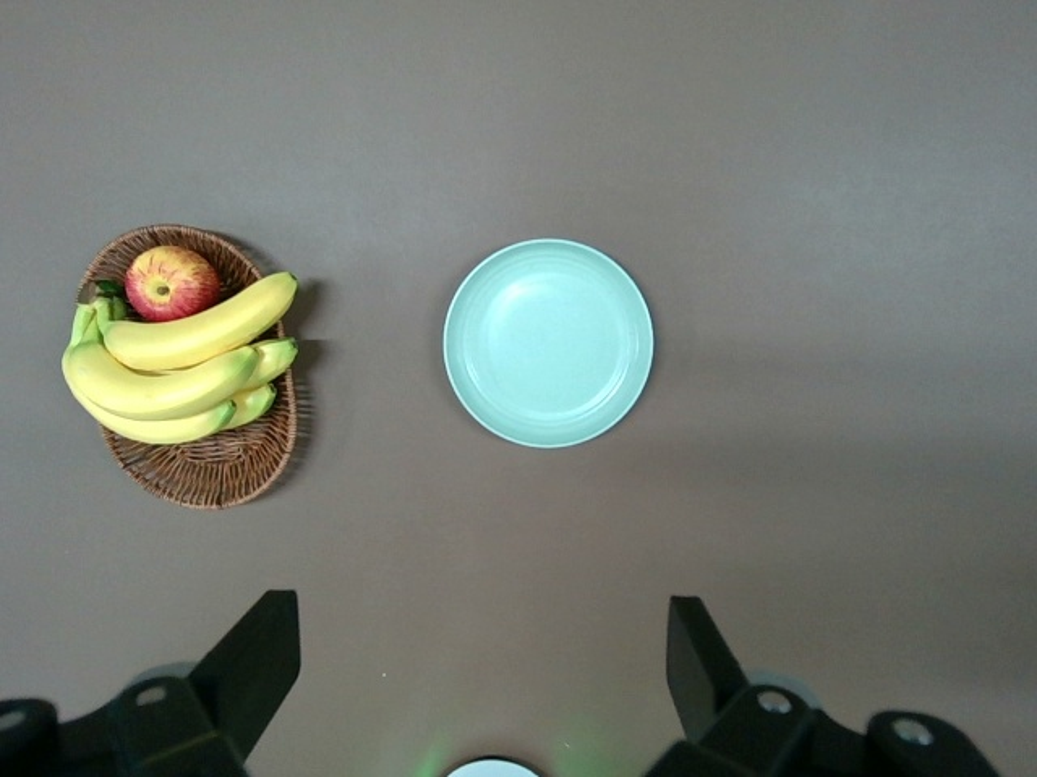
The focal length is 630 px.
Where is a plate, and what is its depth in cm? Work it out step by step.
Position in the image: (550, 342)
Edges: (443, 343), (655, 343)
Size in pixels = 655 − 443 = 212 px
True size ≈ 20.1 cm
Distance from the camera = focal length × true size ÷ size in pixels = 630 × 20.1 ÷ 212 = 59.7 cm
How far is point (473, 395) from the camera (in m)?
0.61
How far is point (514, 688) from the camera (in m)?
0.69
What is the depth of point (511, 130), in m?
0.58
